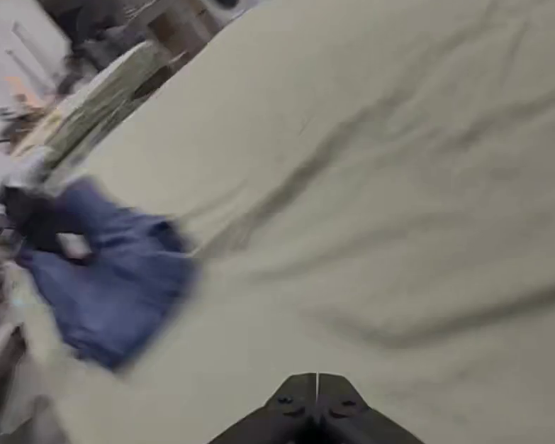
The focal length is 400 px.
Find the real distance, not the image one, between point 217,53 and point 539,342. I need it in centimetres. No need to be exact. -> 114 centimetres
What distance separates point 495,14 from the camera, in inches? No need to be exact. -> 16 inches
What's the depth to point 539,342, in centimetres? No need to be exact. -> 17 centimetres
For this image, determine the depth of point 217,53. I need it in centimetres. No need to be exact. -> 111 centimetres
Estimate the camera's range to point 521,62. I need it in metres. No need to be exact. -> 0.32 metres
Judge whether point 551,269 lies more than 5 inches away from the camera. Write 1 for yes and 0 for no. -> 1
